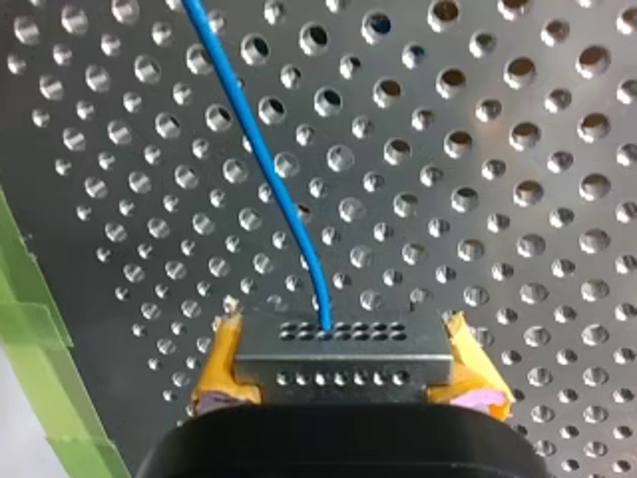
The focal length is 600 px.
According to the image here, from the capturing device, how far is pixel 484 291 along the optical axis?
22.1 cm

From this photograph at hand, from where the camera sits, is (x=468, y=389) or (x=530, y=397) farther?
(x=530, y=397)

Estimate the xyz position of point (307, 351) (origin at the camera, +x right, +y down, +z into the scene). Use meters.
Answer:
(-0.002, 0.021, 0.113)

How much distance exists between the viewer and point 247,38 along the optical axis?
19.4 centimetres

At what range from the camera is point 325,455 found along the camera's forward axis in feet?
0.253

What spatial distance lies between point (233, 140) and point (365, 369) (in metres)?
0.124

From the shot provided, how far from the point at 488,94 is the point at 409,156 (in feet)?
0.108

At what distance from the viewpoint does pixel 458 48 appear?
0.590 feet

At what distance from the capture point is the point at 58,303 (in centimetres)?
27.6

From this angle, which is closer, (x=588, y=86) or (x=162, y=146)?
(x=588, y=86)

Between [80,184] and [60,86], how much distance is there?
3.8cm

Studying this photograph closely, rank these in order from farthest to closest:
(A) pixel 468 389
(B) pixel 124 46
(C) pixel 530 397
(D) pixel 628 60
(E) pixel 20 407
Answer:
(E) pixel 20 407, (C) pixel 530 397, (B) pixel 124 46, (D) pixel 628 60, (A) pixel 468 389

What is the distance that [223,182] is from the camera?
0.731ft

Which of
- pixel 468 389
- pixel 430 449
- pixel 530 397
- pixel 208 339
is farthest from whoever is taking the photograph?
pixel 208 339

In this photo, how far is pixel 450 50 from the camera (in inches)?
7.11

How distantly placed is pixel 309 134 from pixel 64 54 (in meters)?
0.089

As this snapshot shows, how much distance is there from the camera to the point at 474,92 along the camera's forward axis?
185 mm

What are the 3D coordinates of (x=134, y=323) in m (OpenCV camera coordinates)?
(-0.083, 0.038, 0.271)

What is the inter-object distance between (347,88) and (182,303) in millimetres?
120

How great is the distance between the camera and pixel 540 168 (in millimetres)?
192

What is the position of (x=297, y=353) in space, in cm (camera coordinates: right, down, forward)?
(-0.4, 2.2, 11.3)

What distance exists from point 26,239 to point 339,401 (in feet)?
0.651

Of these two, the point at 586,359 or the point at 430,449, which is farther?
the point at 586,359
